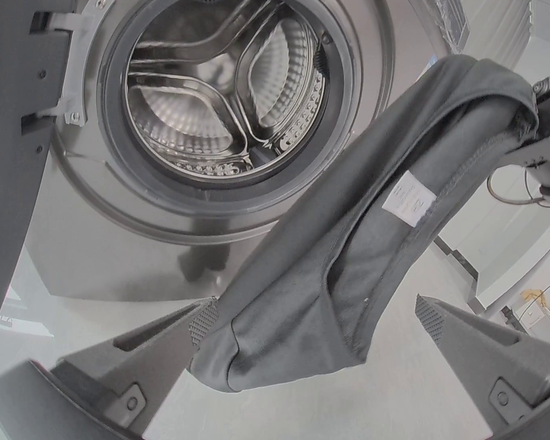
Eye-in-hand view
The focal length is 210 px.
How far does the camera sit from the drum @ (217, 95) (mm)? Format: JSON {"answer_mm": 440}
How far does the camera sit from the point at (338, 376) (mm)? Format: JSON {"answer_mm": 495}
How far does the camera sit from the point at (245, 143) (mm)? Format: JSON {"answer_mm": 570}
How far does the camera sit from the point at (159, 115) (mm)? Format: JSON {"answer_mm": 431}
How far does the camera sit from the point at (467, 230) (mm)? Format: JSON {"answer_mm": 1664}
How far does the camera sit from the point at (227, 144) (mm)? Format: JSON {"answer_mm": 558}
